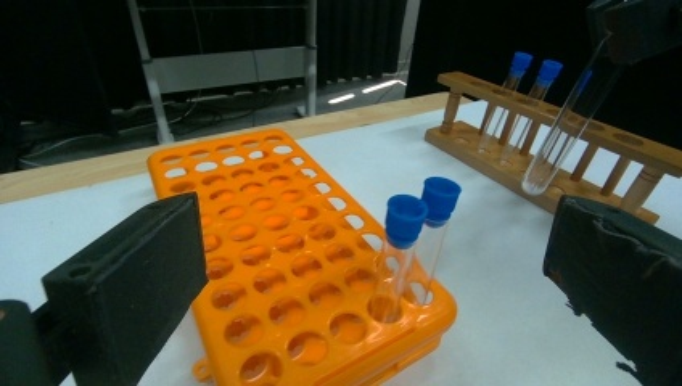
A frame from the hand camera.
1. Of the orange rack @ <290, 248> and the wooden stand @ <583, 161>, which lies nearer to the camera?
orange rack
2. Which of the point at <480, 116> or the blue tube caps @ <423, 208> is the shorter distance from the camera?
blue tube caps @ <423, 208>
3. Need to know if the point at <359, 349> is further from the camera than the point at <184, 364>.
no
